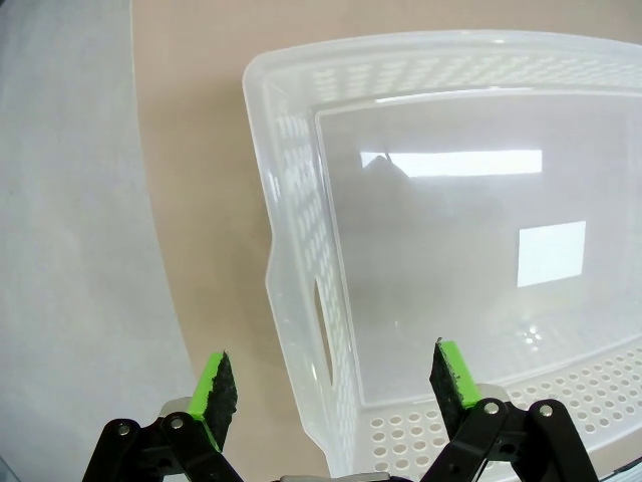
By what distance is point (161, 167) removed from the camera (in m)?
0.182

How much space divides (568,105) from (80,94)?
3.106ft

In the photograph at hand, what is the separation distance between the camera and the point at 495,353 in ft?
0.684

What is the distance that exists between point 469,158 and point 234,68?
0.420 feet

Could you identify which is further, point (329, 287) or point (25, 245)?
point (25, 245)

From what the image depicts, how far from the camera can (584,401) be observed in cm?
17.8

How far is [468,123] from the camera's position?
0.550 ft

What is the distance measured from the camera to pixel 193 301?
0.676 ft

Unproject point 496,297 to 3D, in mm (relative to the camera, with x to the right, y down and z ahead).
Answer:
(103, 30, 197)

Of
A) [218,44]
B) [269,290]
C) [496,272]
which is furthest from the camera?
[496,272]

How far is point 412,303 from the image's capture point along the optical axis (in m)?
0.200

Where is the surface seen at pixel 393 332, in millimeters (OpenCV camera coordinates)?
(43, 51, 206)

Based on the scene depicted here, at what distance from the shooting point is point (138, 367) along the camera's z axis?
886mm

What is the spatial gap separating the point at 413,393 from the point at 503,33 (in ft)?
0.682

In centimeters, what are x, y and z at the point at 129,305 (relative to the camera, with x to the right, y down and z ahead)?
(-48.8, 15.2, 83.5)

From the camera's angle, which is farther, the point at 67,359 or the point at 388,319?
the point at 67,359

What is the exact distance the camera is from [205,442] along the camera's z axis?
0.286 ft

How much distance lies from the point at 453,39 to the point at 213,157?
130 millimetres

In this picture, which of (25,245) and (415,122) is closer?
(415,122)

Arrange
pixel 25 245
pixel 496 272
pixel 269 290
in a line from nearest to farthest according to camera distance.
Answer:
pixel 269 290 → pixel 496 272 → pixel 25 245

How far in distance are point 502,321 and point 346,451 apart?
120 mm

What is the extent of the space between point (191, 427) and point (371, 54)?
0.123 meters

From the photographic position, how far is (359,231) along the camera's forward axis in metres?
0.188
